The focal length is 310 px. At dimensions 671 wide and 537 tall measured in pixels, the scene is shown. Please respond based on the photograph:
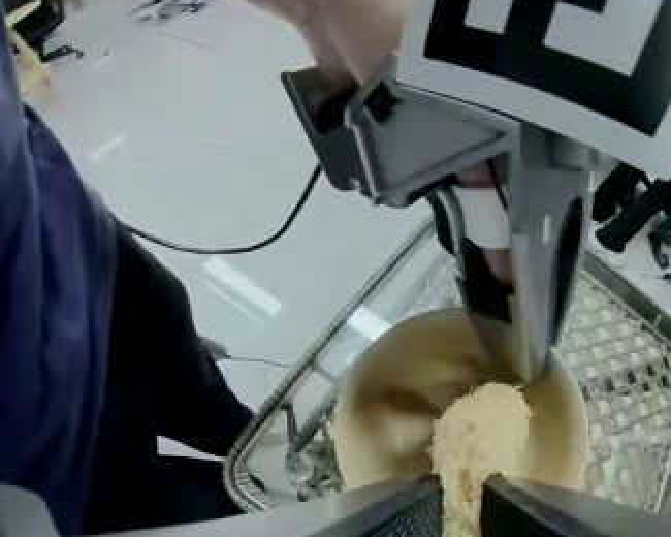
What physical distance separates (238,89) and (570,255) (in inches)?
82.29

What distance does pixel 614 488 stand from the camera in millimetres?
233

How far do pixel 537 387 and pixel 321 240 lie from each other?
1.206 metres

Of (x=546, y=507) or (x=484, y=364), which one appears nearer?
(x=546, y=507)

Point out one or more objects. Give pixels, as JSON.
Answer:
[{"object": "yellow sponge", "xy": [469, 440]}, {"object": "bowl", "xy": [380, 401]}]

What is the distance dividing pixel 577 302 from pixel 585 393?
0.146m

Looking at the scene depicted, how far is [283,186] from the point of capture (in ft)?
4.730

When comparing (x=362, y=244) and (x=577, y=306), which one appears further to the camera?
(x=362, y=244)

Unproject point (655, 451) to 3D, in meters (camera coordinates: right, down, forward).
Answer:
(0.446, 0.269, 0.241)

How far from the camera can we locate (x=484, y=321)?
0.130 m

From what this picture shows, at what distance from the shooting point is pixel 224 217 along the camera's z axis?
139.6cm

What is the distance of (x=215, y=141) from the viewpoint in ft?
5.319

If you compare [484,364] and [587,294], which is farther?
[587,294]

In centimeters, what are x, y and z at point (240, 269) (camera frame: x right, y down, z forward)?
(-36.6, 0.0, 128.4)

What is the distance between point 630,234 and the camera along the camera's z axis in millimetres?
1047

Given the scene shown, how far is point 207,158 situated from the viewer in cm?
157.2

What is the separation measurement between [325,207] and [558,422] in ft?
4.338

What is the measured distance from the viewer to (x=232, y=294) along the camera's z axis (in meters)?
1.241
